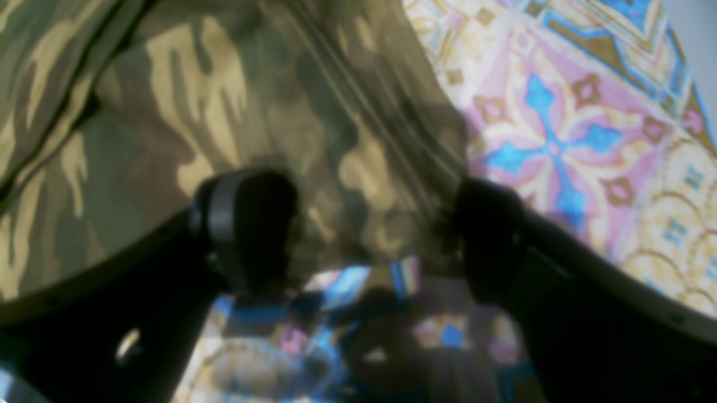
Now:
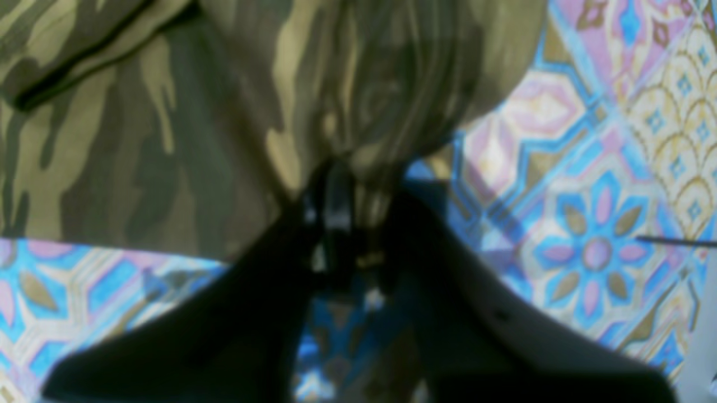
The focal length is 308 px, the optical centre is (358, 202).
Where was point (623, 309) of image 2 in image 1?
out of view
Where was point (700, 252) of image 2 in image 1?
out of view
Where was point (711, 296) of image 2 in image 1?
out of view
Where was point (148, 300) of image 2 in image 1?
out of view
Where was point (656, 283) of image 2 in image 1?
out of view
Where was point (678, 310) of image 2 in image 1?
out of view
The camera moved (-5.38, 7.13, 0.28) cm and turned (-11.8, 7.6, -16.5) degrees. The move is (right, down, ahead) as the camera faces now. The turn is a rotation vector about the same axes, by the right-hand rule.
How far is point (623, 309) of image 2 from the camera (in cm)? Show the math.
In image 1: out of view, so can't triangulate
Depth ≈ 16.5 cm
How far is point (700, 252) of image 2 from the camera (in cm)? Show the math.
In image 1: out of view, so can't triangulate
Depth ≈ 17.1 cm
